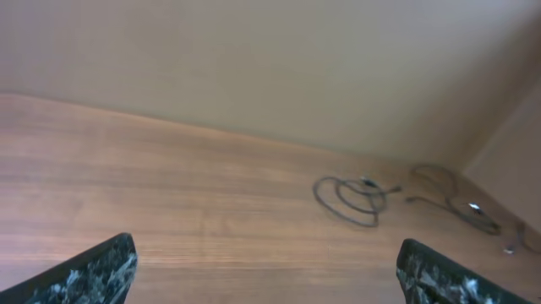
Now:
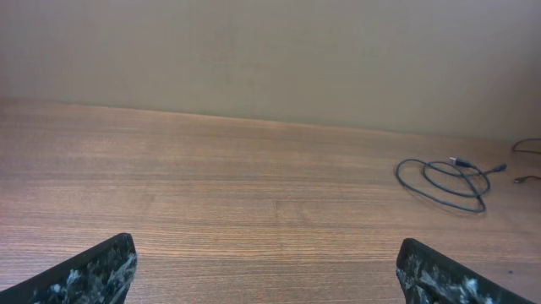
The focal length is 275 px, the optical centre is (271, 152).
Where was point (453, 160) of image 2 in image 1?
[363, 179]
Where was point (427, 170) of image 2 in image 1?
[340, 187]
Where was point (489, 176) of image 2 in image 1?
[387, 195]
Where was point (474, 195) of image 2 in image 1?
[372, 212]
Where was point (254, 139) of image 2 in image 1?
[191, 147]
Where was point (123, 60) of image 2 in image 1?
[57, 51]
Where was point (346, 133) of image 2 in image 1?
[278, 146]
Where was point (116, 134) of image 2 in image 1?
[43, 131]
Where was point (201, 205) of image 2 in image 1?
[131, 213]
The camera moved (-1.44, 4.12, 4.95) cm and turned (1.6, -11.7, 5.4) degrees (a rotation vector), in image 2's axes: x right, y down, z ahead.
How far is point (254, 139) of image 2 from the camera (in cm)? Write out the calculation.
Match in image 1: (191, 147)
Lens distortion: small
Without the rotation = (191, 147) rotated by (-1.6, 11.7, -5.4) degrees = (249, 159)
Shift in y = 159 - 139 = 20 px
Pixels from centre = 159 - 152 = 7 px
Depth = (focal length * move down - pixels from centre * move ahead) / shift = (275 * 4.12 - 7 * 4.95) / 20 = (1133 - 34.65) / 20 = 1098.35 / 20 = 54.9 cm
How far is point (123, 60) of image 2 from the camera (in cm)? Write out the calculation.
Match in image 1: (57, 51)
Lens distortion: small
Without the rotation = (57, 51) rotated by (-1.6, 11.7, -5.4) degrees = (130, 87)
Shift in y = 87 - 60 = 27 px
Pixels from centre = 87 - 152 = -65 px
Depth = (focal length * move down - pixels from centre * move ahead) / shift = (275 * 4.12 - (-65) * 4.95) / 27 = (1133 - (-321.75)) / 27 = 1454.75 / 27 = 53.9 cm
